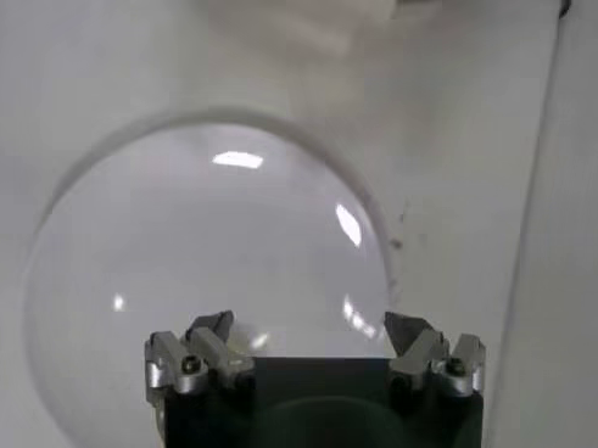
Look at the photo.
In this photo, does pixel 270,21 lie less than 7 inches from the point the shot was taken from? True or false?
false

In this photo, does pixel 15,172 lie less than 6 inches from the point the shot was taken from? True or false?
false

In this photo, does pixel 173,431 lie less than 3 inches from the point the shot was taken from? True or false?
false

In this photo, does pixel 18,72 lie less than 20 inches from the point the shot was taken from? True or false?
true

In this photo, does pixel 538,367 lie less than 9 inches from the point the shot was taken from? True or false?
false

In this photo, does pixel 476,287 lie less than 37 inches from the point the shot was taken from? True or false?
true

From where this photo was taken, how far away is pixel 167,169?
I'd say 13.6 inches.

